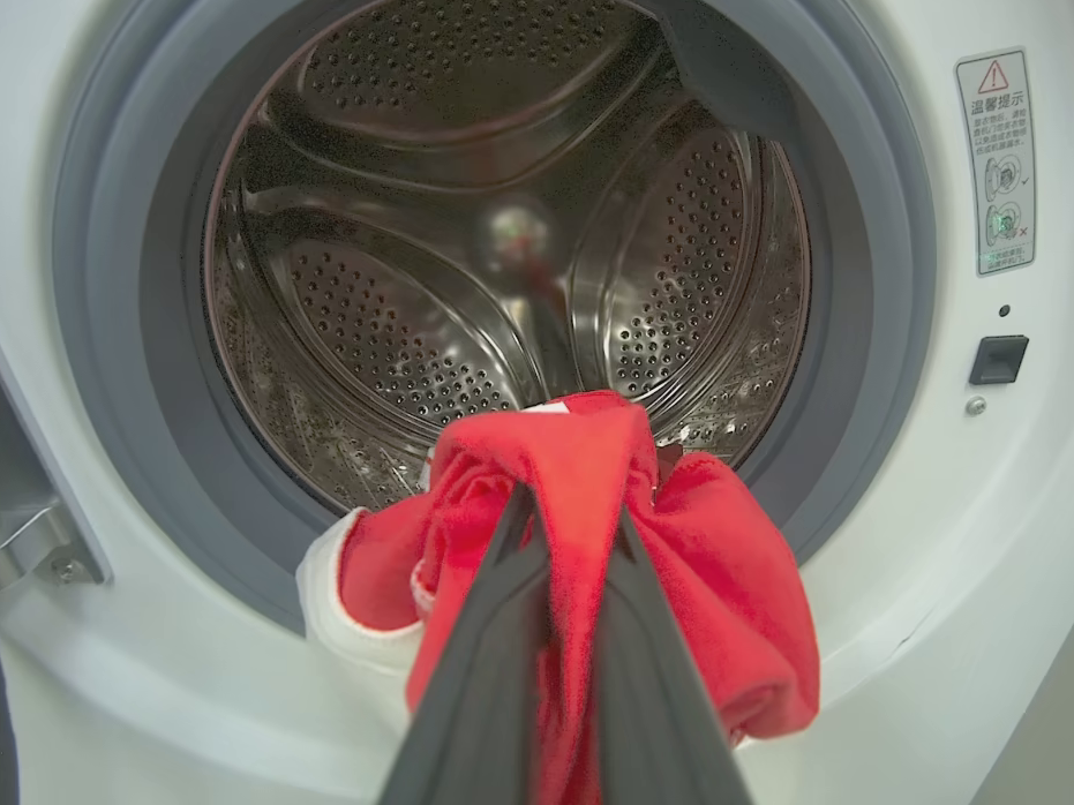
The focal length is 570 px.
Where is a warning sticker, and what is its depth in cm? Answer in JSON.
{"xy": [990, 76], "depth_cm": 19.1}
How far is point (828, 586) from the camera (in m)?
0.296
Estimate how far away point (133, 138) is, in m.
0.168
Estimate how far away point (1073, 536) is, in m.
0.275
